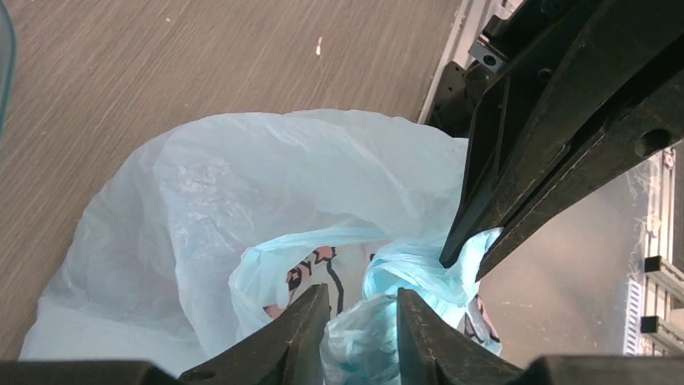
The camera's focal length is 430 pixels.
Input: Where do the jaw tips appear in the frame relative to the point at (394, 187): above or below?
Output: below
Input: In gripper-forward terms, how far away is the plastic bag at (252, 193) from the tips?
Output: 9.5 cm
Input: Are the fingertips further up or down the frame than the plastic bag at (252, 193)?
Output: down
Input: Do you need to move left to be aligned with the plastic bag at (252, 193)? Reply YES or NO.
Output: YES
